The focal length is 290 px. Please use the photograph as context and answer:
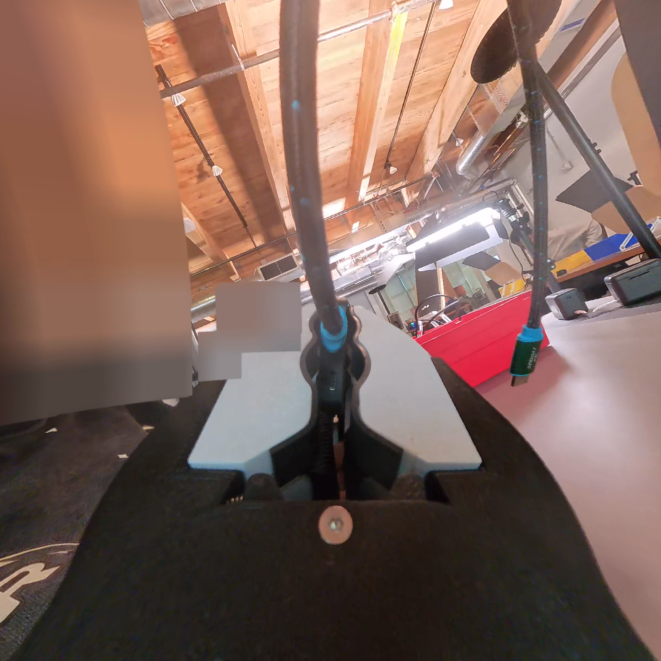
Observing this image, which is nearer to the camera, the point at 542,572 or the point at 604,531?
the point at 542,572

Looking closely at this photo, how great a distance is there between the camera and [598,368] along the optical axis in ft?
1.097

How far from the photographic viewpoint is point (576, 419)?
25.4cm

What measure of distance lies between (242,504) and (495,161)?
5.938 m

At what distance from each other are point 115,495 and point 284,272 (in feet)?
16.469

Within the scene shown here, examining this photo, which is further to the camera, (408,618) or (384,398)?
(384,398)

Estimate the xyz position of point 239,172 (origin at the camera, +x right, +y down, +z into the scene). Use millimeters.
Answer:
(-1107, -1927, 3504)

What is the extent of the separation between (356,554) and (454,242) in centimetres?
96.3

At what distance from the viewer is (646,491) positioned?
157mm

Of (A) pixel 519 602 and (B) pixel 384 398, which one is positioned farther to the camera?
(B) pixel 384 398

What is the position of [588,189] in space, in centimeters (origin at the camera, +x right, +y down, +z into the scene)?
(149.8, -81.7, 162.9)

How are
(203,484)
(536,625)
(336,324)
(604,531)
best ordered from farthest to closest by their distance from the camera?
1. (604,531)
2. (336,324)
3. (203,484)
4. (536,625)

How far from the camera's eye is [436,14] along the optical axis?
8.835 feet

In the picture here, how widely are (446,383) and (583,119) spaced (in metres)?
6.058

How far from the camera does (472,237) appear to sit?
0.839 meters

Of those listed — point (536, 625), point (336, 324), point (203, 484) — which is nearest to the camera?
point (536, 625)

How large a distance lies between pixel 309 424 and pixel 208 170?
3941mm

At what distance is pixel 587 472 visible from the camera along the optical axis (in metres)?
0.190

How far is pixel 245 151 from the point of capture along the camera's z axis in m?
3.252

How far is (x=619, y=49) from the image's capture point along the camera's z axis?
10.942 feet

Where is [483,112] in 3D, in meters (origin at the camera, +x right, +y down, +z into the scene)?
(1.892, -2.693, 3.481)

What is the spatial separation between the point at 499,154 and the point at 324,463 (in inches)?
226.60

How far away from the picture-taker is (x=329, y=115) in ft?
10.751
